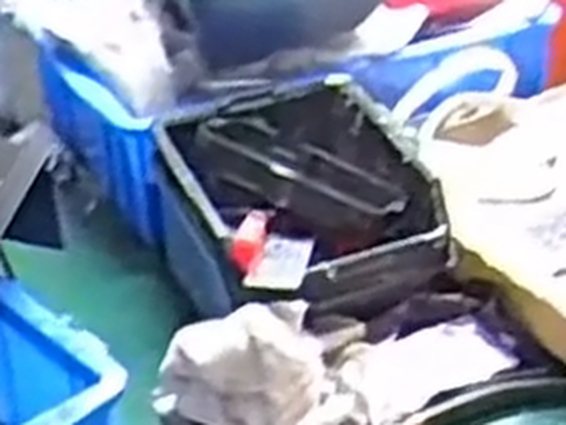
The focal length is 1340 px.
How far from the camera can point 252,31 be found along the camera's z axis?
2.389ft

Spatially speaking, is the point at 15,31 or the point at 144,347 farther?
the point at 15,31

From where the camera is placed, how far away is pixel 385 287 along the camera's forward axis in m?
0.653

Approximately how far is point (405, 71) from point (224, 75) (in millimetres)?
104

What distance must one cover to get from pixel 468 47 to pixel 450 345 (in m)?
0.194

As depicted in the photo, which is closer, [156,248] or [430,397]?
[430,397]

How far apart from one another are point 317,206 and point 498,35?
0.195 meters

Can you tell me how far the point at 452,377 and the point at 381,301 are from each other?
0.173ft

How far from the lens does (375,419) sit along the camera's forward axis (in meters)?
0.611

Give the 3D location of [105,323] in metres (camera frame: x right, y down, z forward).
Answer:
(-0.091, 0.057, 0.695)

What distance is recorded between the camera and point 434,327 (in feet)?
2.144

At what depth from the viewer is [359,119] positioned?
71.4 cm

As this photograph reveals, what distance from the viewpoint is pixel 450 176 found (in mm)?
724

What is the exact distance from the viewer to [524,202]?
716 mm

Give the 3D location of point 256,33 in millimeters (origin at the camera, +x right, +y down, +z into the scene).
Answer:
(-14, -98, 730)

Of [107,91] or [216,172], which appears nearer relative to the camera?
[216,172]

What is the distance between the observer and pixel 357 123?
0.713 metres

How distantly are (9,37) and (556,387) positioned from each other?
0.420 m

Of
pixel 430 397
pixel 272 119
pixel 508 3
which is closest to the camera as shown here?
pixel 430 397

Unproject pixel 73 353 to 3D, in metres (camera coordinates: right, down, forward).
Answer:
(-0.087, 0.058, 0.564)

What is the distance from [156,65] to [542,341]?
0.865 ft

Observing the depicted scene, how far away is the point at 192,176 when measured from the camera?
659mm

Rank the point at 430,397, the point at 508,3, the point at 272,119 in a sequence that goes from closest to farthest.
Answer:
the point at 430,397 < the point at 272,119 < the point at 508,3
